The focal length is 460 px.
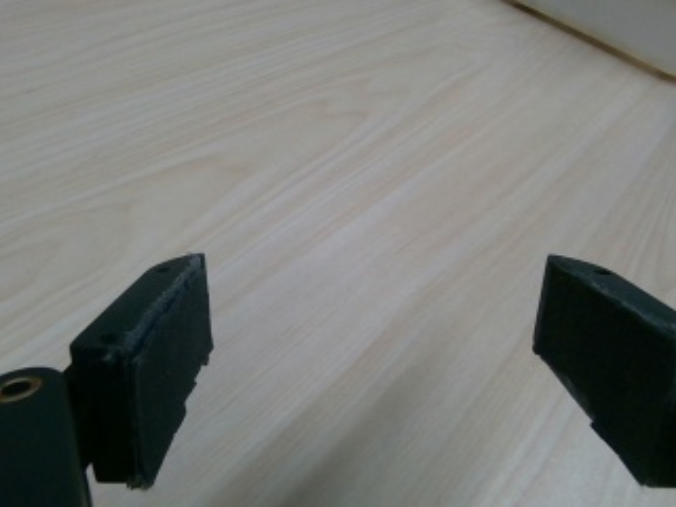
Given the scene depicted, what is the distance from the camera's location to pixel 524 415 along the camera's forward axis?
0.511ft

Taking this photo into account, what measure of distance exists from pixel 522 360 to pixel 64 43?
0.900ft

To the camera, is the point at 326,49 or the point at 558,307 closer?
the point at 558,307

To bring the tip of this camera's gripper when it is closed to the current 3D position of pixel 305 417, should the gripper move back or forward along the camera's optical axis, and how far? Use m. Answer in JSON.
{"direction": "forward", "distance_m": 0.030}

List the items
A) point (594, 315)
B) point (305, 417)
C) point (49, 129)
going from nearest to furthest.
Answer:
point (594, 315) < point (305, 417) < point (49, 129)

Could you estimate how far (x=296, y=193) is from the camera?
0.666 feet

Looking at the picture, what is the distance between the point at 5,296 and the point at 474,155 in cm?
21.7

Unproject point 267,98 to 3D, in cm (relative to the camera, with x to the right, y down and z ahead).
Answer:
(-3.8, -8.3, 24.3)

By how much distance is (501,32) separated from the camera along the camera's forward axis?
35.0 cm

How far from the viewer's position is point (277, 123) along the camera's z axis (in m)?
0.232

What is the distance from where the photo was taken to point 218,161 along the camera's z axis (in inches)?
8.15

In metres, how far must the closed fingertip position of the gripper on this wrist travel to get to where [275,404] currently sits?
0.059

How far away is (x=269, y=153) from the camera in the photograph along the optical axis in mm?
217

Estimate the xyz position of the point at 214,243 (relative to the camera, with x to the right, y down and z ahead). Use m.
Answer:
(-0.048, -0.004, 0.178)

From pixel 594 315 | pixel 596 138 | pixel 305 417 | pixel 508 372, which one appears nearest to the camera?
pixel 594 315

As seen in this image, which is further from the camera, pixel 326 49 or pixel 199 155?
pixel 326 49

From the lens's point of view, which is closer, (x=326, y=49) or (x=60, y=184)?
(x=60, y=184)

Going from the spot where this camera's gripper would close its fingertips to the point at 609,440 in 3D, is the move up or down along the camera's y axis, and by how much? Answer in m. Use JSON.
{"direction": "down", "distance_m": 0.026}

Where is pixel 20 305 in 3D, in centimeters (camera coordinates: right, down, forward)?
(-10.5, 1.7, 14.9)

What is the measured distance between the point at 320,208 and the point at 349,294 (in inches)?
1.79

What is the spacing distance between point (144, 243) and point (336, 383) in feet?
0.293

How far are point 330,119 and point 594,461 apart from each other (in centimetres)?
18.8

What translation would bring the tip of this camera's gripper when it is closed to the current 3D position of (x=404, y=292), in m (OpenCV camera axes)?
(0.017, 0.009, 0.067)

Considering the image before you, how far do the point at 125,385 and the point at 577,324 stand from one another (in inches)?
3.09

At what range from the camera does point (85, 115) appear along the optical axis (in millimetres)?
211

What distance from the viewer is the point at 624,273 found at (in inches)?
8.16

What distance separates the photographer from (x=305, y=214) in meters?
0.196
